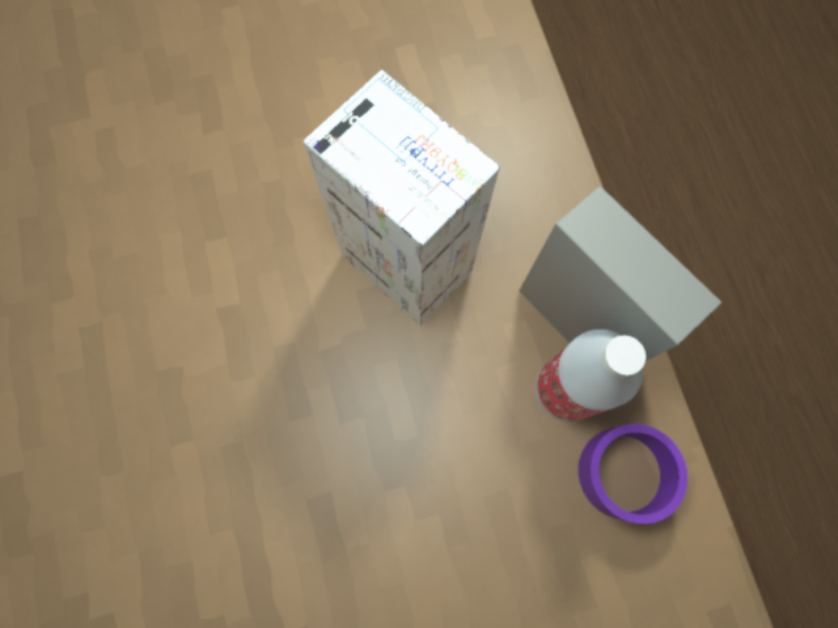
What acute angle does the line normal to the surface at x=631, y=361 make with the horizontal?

90°

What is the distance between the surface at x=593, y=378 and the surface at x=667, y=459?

176 millimeters

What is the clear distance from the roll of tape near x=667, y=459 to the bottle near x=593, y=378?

21 millimeters

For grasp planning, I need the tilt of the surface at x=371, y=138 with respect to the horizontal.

0°

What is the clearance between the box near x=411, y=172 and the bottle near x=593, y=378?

126 millimeters

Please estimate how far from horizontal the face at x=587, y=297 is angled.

90°

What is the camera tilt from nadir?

15°

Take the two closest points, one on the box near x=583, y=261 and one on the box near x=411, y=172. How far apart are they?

56 millimeters

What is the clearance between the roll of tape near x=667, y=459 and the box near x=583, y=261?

49 millimeters

